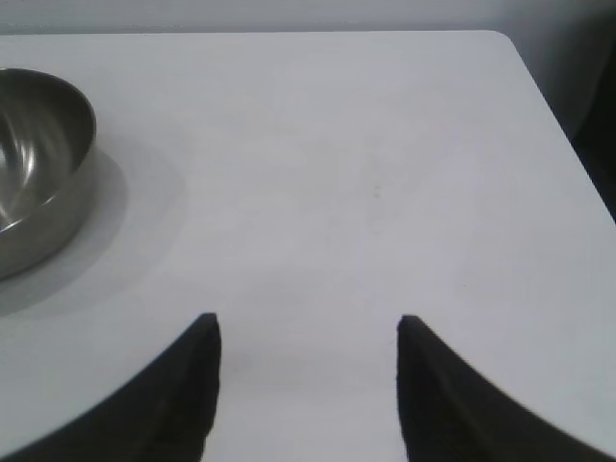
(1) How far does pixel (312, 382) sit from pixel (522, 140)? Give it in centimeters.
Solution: about 33.3 cm
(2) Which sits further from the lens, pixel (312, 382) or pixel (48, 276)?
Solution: pixel (48, 276)
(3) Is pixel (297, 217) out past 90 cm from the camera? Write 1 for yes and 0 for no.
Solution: 0
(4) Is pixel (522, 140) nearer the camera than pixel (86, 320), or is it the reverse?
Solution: pixel (86, 320)
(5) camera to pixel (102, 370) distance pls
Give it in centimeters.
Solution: about 34.1 cm
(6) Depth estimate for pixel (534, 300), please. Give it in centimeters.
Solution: about 37.7 cm
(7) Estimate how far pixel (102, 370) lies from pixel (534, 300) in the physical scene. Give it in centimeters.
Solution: about 31.7 cm
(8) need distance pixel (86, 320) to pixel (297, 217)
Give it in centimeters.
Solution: about 18.6 cm
